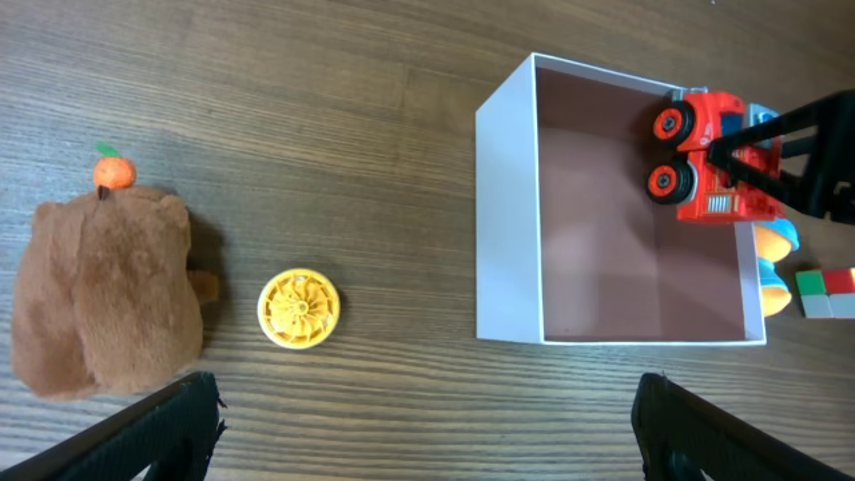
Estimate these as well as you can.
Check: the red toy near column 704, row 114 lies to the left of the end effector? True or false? False.
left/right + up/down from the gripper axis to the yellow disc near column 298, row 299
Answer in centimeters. 8.2 centimeters left, then 8.2 centimeters down.
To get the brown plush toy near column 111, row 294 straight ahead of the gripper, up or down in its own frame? Down.
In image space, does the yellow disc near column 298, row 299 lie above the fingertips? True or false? True.
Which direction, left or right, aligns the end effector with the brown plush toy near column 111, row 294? Left.
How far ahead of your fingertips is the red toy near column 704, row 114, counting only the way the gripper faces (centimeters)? 24.9 centimeters.
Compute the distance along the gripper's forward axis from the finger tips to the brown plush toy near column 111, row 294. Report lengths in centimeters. 9.5 centimeters.
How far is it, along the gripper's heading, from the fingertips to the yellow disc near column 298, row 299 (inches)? 6.3 inches.
